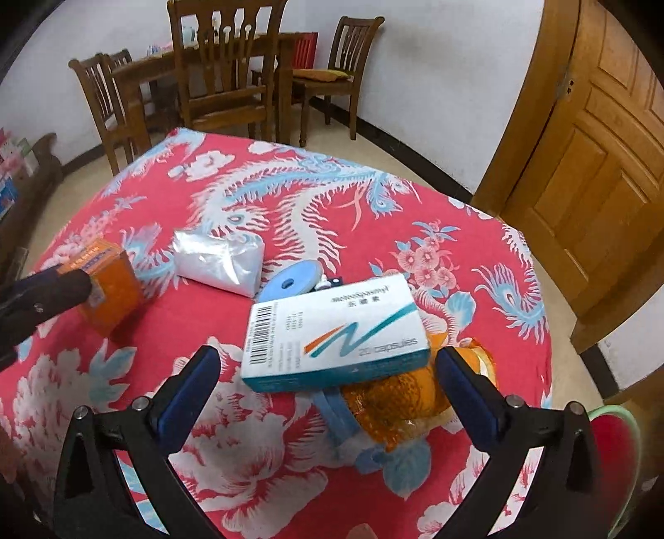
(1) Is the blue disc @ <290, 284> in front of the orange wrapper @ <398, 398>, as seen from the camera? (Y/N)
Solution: N.
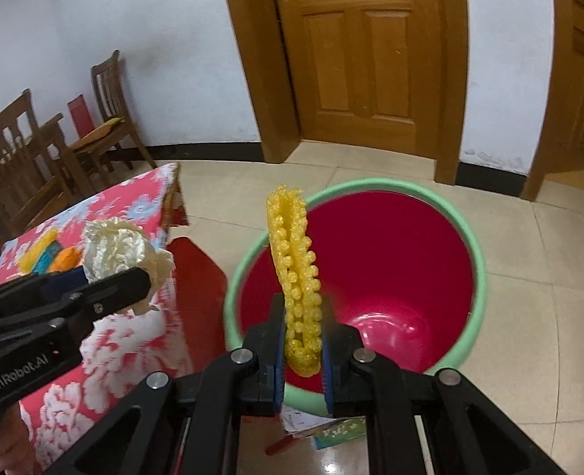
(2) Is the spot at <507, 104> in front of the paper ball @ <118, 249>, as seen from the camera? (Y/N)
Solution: N.
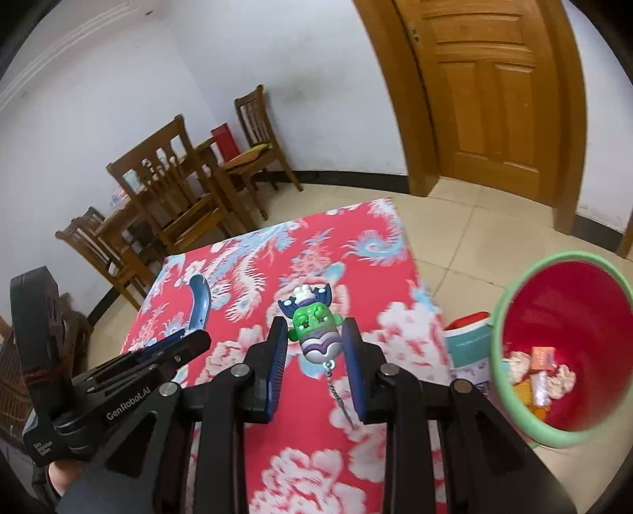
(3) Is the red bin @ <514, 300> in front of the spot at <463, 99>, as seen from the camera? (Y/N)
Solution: Y.
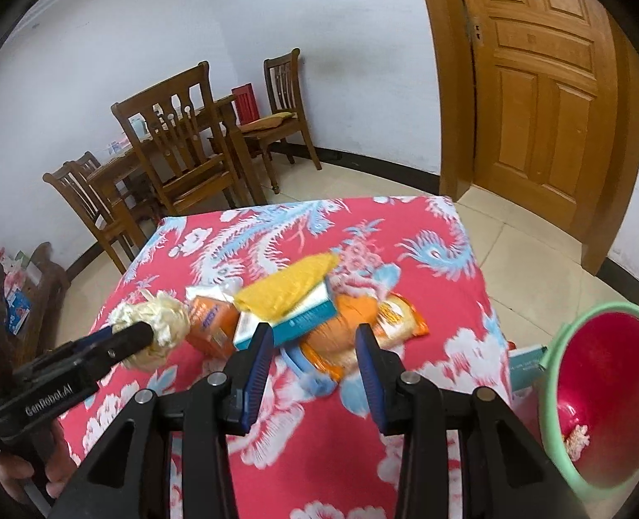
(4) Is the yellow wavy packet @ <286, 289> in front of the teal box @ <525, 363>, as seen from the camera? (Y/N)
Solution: Y.
